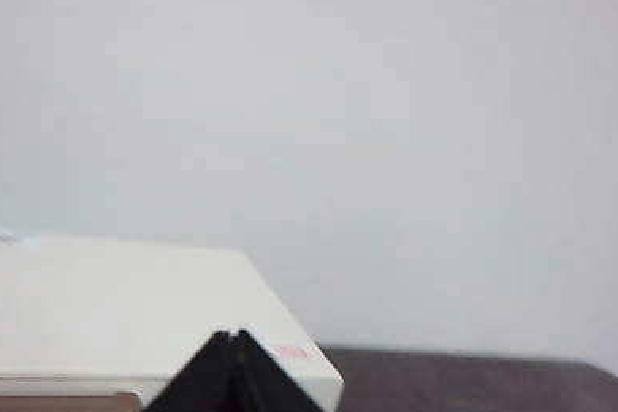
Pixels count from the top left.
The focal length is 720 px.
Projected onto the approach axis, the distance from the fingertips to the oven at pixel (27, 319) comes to 30 cm.
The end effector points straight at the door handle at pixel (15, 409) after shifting 12 cm left and 17 cm down.
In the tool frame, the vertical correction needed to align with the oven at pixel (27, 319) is 16 cm down.
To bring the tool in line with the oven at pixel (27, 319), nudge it left.
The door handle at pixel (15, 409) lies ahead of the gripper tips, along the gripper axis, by 23 cm.
